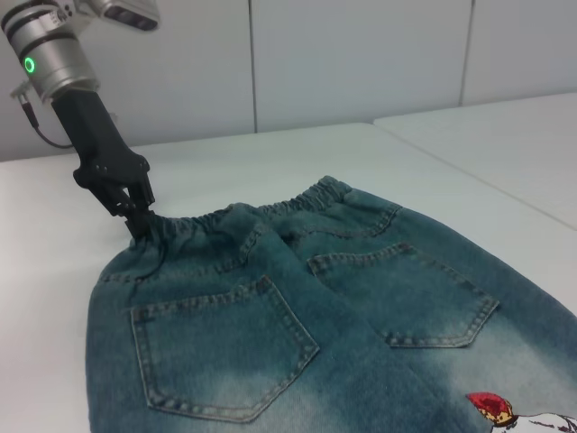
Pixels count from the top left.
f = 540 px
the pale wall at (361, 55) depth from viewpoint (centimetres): 85
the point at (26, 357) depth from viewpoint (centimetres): 39
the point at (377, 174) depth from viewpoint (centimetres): 69
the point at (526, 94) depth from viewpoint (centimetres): 99
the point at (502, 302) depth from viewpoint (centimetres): 43
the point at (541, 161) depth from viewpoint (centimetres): 72
